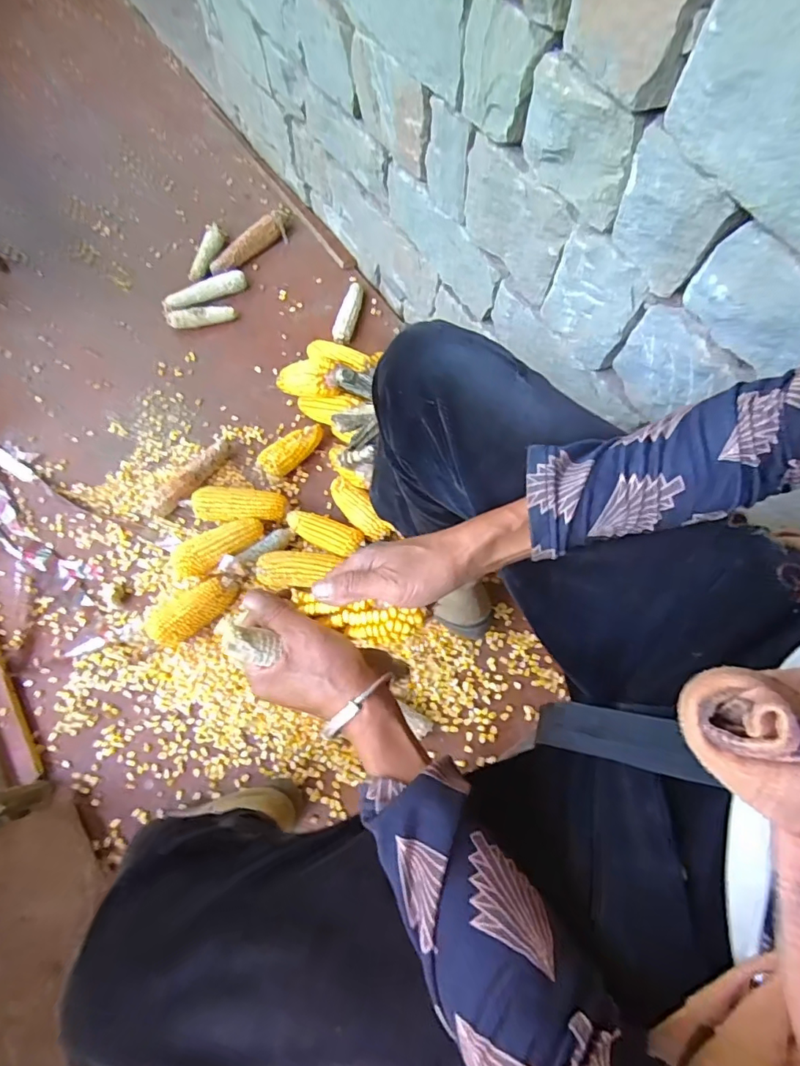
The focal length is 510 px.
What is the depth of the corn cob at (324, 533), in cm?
86.5
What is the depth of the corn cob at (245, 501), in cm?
87.7
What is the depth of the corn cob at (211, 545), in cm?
84.6
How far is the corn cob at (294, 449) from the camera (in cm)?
92.7
